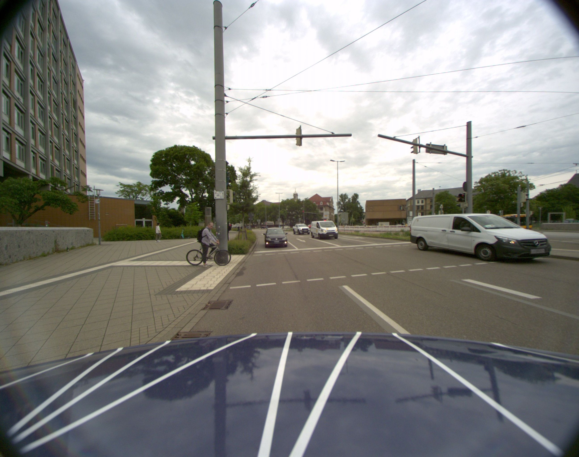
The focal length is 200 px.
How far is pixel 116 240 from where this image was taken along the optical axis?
20126 mm

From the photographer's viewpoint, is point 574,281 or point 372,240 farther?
point 372,240

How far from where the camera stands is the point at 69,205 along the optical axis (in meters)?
19.6

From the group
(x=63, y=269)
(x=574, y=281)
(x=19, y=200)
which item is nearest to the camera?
(x=574, y=281)

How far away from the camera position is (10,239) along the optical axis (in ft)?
25.5

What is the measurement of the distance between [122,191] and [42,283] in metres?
80.8

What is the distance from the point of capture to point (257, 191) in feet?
58.9

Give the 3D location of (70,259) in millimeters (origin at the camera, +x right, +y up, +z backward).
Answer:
(-10326, -1330, -9532)

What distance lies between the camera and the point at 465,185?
11899 millimetres

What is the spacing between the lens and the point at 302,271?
743cm

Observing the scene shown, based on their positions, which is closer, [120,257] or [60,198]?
[120,257]

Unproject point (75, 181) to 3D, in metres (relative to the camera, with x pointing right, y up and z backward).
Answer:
(-44.31, 10.19, -41.91)

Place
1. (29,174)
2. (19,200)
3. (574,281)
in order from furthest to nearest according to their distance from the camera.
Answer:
(29,174), (19,200), (574,281)

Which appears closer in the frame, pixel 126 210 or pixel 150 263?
pixel 150 263

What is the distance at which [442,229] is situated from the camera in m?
9.84

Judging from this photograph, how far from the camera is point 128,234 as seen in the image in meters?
20.6

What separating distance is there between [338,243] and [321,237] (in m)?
4.03

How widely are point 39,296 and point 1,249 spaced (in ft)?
17.4

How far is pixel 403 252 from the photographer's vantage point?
10968 mm

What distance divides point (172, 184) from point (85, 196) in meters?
33.0

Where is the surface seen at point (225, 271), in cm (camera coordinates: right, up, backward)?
(-250, -155, -773)

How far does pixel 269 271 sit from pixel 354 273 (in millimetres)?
3058

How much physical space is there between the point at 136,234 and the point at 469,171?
2831 cm
